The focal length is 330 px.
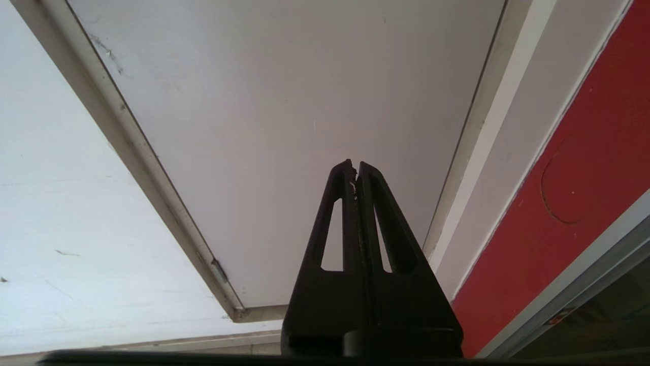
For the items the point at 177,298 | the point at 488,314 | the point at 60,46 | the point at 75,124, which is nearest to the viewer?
the point at 60,46

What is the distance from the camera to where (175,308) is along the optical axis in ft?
2.955

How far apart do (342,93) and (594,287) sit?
0.502 metres

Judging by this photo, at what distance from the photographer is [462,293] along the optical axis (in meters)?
0.899

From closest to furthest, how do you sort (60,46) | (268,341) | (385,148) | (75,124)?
(60,46)
(75,124)
(385,148)
(268,341)

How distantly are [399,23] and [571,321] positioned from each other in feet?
2.197

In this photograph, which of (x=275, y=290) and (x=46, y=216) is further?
(x=275, y=290)

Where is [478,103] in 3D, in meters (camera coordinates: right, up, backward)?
(0.233, 0.125, -0.509)

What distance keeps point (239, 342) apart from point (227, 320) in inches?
6.38

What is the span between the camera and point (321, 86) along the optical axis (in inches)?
18.17

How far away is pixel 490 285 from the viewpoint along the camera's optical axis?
743mm

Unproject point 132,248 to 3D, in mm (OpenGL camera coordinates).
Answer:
(-397, -130, -669)

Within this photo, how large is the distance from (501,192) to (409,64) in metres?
0.333

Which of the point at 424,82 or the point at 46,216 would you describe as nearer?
the point at 424,82

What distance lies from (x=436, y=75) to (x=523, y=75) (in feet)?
0.366

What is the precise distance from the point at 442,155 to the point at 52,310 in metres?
1.029

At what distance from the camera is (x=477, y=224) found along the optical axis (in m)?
0.699

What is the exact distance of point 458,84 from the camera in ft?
1.569

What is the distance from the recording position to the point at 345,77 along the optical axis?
455 mm

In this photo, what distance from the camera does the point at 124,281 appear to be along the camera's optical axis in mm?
768

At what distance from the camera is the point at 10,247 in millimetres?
636

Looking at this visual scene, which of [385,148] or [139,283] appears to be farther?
[139,283]

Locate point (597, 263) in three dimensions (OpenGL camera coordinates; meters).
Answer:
(0.375, -0.110, -0.457)
